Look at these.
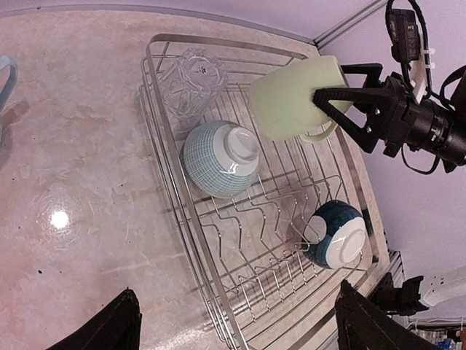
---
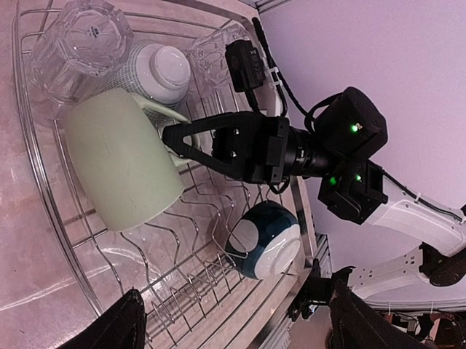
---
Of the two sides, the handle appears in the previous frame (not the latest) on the right.
